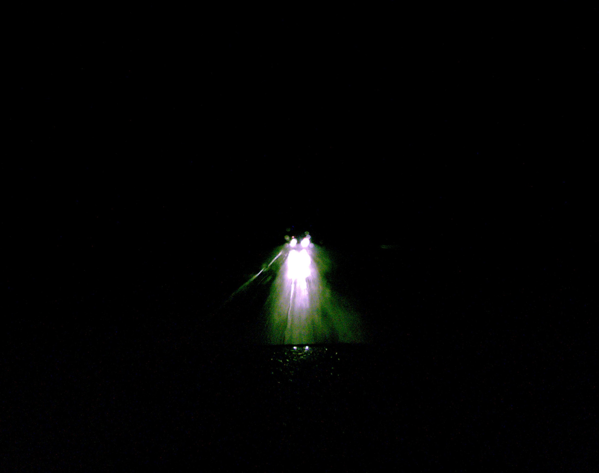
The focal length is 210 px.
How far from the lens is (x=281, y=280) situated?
8.16 metres

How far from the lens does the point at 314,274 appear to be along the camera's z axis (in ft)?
30.5

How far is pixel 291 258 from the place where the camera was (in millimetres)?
17015

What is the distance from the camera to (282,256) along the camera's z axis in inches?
745

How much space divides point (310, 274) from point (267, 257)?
8388 mm

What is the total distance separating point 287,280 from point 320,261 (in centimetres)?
615

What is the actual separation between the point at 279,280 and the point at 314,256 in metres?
9.32

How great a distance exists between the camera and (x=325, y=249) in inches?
1017

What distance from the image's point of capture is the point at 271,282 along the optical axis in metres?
7.97

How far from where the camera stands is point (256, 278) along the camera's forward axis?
858 cm

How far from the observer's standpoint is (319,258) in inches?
628

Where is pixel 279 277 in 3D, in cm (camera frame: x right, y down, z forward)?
(-89, 164, 897)

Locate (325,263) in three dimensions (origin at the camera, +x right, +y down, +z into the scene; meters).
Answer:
(1.53, 1.50, 12.78)

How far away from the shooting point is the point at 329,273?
9.42 meters

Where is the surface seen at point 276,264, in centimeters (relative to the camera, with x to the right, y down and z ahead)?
(-152, 162, 1338)
